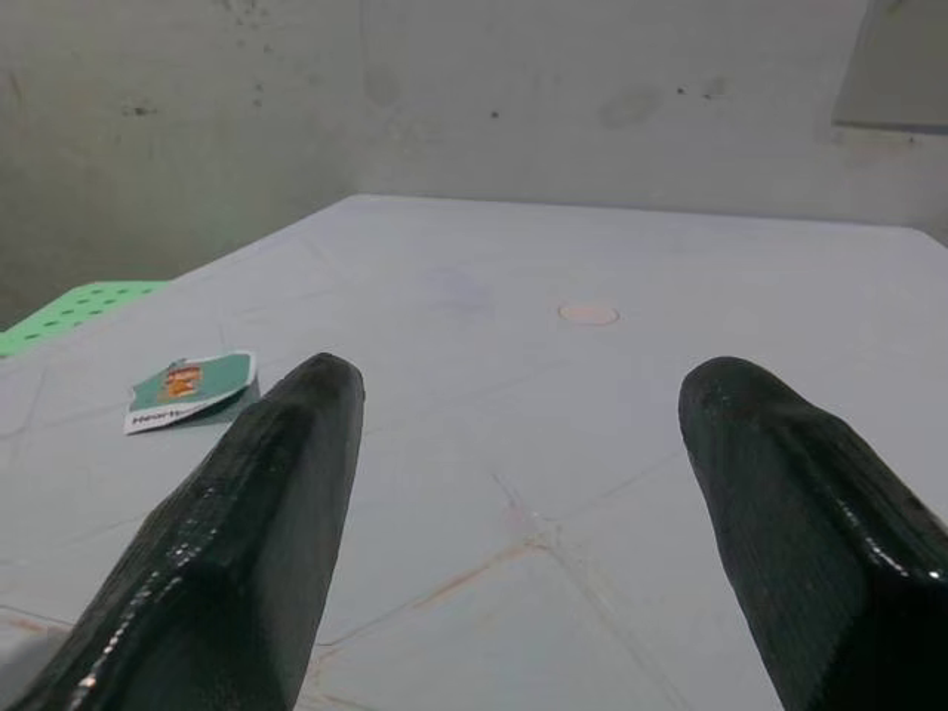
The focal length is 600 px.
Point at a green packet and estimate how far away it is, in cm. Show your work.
Position in the image: (188, 385)
Edge pixels: (126, 414), (254, 356)
Size in pixels = √((254 - 126)² + (414 - 356)²) = 141 px
True size ≈ 8.5 cm
Depth = focal length · true size / size in pixels = 600 · 8.5 / 141 = 36.2 cm
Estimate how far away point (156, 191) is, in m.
0.987
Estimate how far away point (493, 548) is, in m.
0.265
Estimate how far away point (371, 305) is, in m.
0.515
